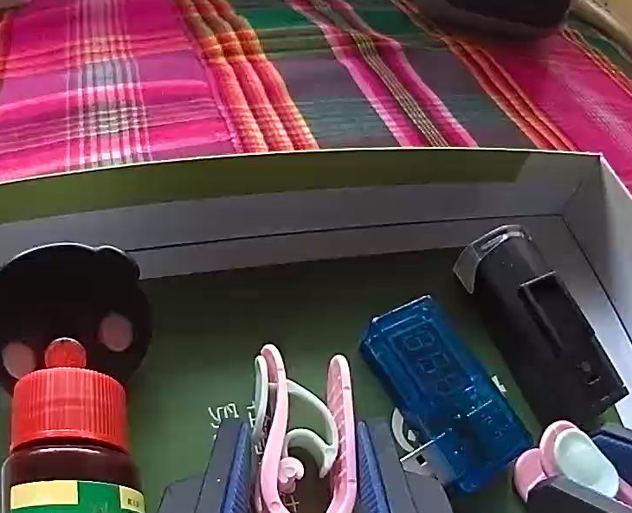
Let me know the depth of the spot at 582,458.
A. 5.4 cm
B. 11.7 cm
B. 11.7 cm
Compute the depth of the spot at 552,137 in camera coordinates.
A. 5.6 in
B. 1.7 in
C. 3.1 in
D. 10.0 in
D. 10.0 in
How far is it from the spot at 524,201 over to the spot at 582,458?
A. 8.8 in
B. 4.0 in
B. 4.0 in
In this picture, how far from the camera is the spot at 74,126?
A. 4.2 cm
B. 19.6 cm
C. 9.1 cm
B. 19.6 cm
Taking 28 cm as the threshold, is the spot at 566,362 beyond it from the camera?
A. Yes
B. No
B. No
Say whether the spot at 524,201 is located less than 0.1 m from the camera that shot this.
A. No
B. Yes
A. No
